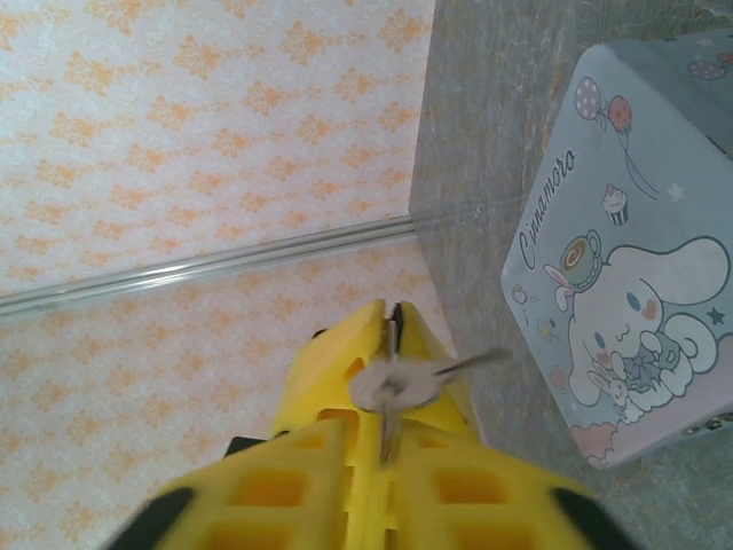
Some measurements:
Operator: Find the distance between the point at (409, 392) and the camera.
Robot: Approx. 9.5 cm
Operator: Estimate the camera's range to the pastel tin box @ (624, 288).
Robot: Approx. 18.2 cm
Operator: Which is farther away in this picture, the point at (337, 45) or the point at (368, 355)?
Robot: The point at (337, 45)
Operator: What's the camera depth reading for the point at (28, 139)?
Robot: Approx. 57.1 cm
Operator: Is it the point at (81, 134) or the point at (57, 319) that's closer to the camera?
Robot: The point at (81, 134)
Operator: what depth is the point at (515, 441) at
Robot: Approx. 55.9 cm
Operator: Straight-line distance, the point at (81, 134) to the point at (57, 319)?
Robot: Approx. 44.0 cm
